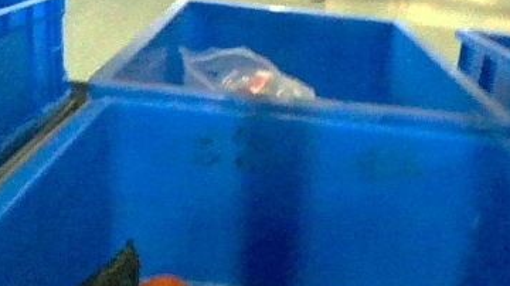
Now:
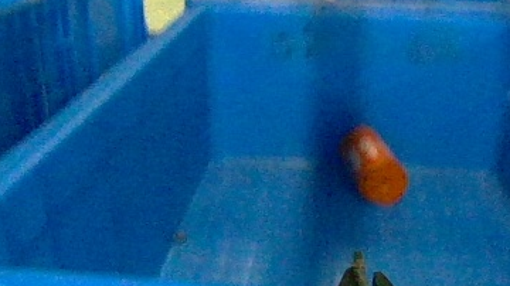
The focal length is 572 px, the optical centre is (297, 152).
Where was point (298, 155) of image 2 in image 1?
[223, 278]
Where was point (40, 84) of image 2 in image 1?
out of view
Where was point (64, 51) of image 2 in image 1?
out of view
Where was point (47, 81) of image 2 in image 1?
out of view
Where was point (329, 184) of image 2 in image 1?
out of view
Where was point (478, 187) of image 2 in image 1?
out of view
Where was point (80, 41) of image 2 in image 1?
out of view
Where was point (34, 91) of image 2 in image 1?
out of view
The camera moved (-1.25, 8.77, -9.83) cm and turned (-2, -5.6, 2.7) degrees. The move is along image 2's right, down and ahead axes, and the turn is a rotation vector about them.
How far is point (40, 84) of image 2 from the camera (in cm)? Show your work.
In image 1: out of view, so can't triangulate
Depth: about 57.8 cm
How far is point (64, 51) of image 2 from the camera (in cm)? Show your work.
In image 1: out of view, so can't triangulate
Depth: about 67.4 cm
